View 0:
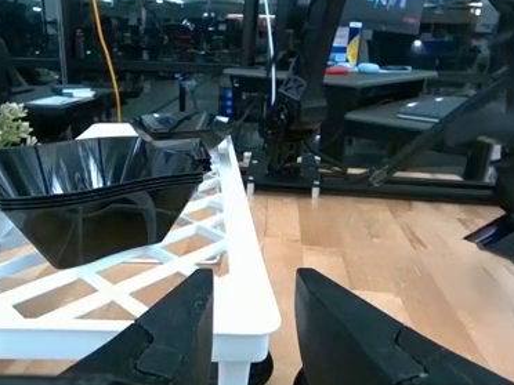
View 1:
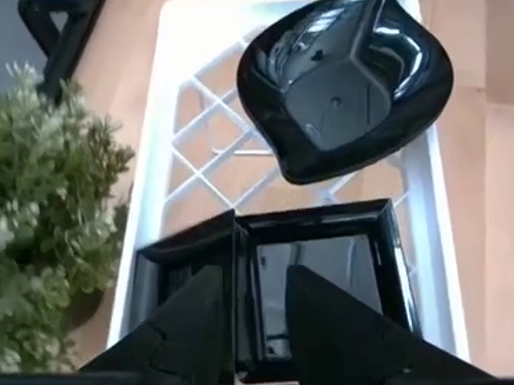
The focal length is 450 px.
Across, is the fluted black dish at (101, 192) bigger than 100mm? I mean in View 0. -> No.
